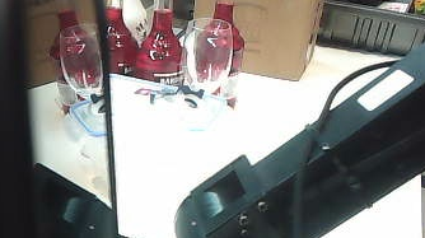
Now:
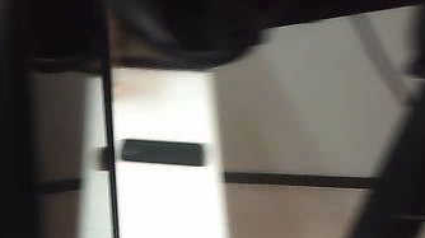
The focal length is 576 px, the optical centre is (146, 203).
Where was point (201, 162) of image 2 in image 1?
hidden
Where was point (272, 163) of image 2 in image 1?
out of view
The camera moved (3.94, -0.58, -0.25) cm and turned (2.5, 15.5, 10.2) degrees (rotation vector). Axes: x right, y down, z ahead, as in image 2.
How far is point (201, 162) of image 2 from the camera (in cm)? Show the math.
Same point in image 1: hidden, so can't triangulate
Estimated depth ≈ 105.1 cm
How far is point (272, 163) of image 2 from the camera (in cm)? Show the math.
Same point in image 1: out of view, so can't triangulate
Estimated depth ≈ 245.1 cm
